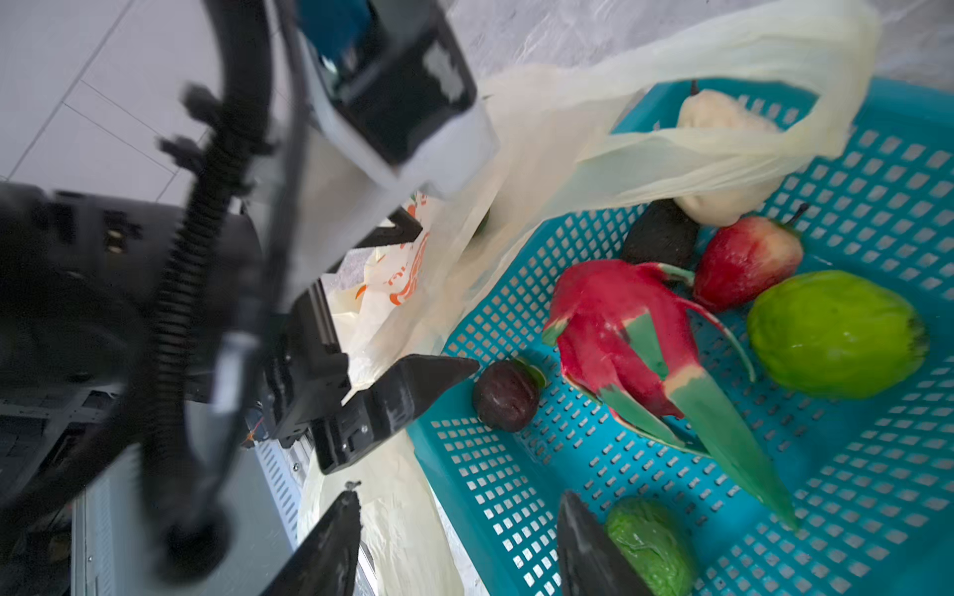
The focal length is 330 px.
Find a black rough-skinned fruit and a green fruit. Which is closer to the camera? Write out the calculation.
Black rough-skinned fruit: pixel (505, 398), depth ≈ 28.8 cm
Green fruit: pixel (836, 334), depth ≈ 18.6 cm
Compare the depths: 18.6 < 28.8
Answer: green fruit
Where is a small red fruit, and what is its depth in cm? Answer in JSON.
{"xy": [753, 253], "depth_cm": 23.9}
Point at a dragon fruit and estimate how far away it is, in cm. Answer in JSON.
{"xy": [617, 326], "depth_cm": 22.1}
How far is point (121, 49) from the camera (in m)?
0.471
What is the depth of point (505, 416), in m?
0.289
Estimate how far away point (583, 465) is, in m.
0.287
